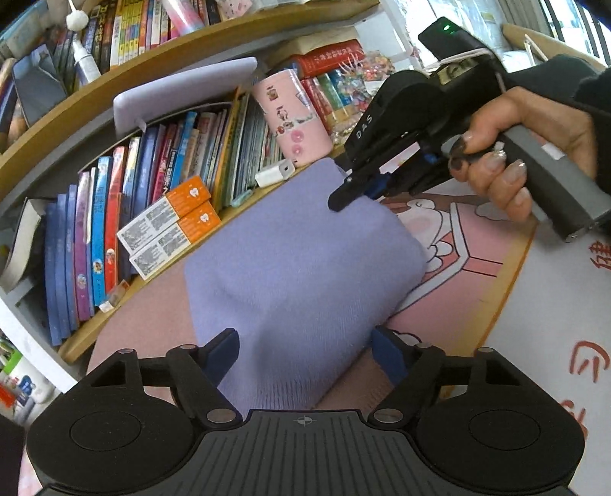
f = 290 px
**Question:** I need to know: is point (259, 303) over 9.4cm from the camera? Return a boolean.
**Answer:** true

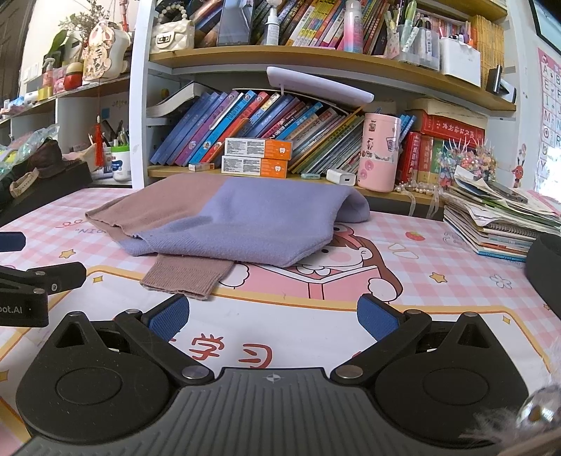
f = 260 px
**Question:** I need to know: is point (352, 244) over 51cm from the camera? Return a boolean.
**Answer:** false

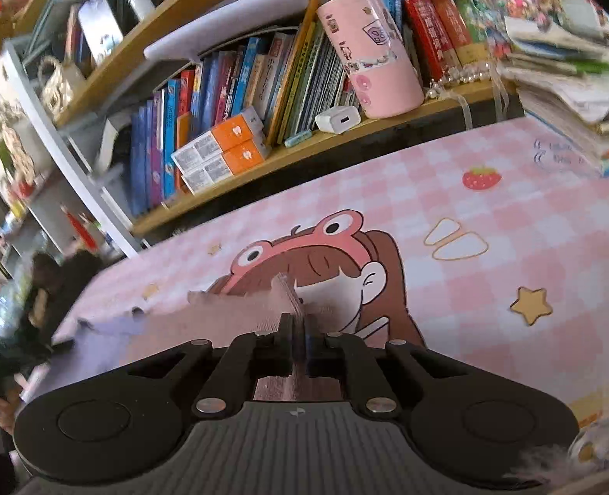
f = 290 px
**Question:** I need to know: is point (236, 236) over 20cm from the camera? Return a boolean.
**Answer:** true

